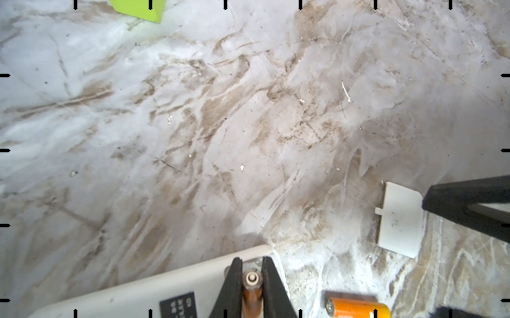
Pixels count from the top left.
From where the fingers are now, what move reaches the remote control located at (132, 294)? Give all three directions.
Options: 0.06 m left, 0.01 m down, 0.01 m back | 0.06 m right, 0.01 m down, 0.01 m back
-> 0.06 m left, 0.01 m down, 0.01 m back
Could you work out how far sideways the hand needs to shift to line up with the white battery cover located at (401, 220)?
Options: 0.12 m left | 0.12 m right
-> 0.12 m right
